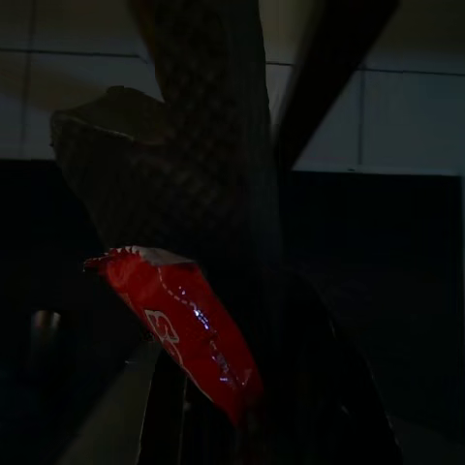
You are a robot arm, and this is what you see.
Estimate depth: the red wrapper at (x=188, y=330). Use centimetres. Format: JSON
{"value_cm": 5.7}

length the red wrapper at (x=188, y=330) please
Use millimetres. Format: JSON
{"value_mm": 32}

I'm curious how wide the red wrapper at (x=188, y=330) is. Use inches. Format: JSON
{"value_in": 0.4}

